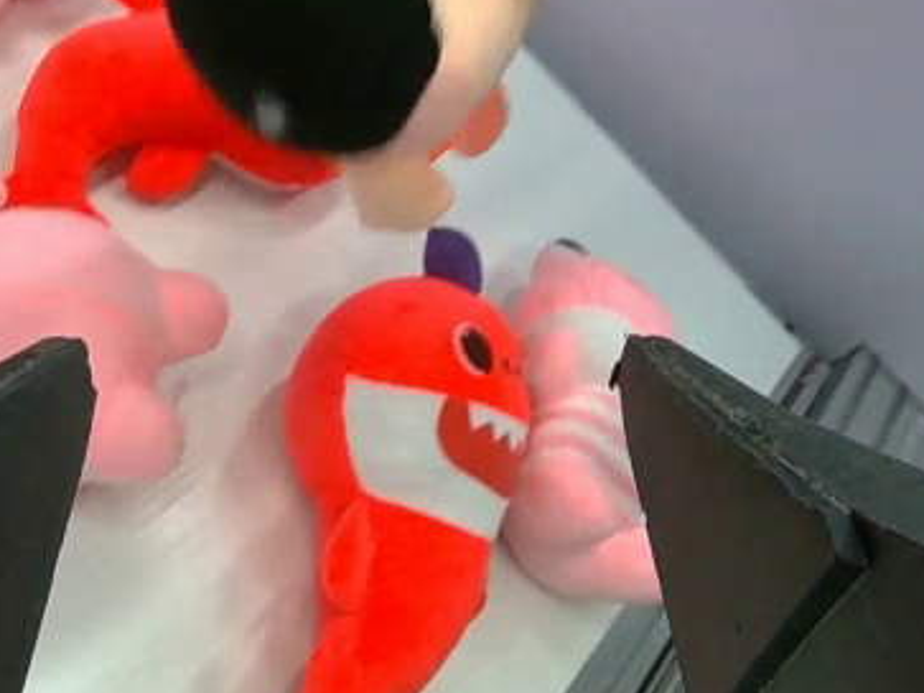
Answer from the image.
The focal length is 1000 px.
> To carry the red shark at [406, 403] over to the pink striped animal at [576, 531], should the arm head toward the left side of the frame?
no
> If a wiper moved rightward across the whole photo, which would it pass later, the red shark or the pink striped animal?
the pink striped animal
